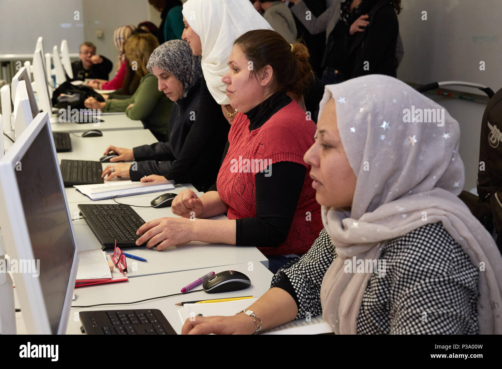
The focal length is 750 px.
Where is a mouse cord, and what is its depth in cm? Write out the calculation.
Pixel: (140, 300)
Endpoints: (71, 307), (202, 290)
Apparent size = sqrt((202 - 71)^2 + (307 - 290)^2) = 132 px
Actual size: about 30.9 cm
Distance = focal length * actual size / apparent size = 750 * 30.9 / 132 = 175.6 cm
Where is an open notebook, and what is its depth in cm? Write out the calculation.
Pixel: (244, 303)
Endpoints: (180, 307), (331, 330)
Apparent size = sqrt((331 - 180)^2 + (330 - 307)^2) = 153 px
Actual size: about 34.0 cm
Distance = focal length * actual size / apparent size = 750 * 34.0 / 153 = 166.7 cm
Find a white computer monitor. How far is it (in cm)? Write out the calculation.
Pixel: (41, 82)
Endpoints: (35, 49), (47, 112)
Apparent size = sqrt((47 - 35)^2 + (112 - 49)^2) = 64 px
Actual size: about 29.1 cm
Distance = focal length * actual size / apparent size = 750 * 29.1 / 64 = 341.0 cm
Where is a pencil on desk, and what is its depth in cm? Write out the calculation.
Pixel: (214, 300)
Endpoints: (175, 304), (254, 297)
Apparent size = sqrt((254 - 175)^2 + (304 - 297)^2) = 79 px
Actual size: about 18.3 cm
Distance = focal length * actual size / apparent size = 750 * 18.3 / 79 = 173.7 cm
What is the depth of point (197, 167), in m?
2.715
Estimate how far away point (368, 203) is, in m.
1.529
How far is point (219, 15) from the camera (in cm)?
261.9
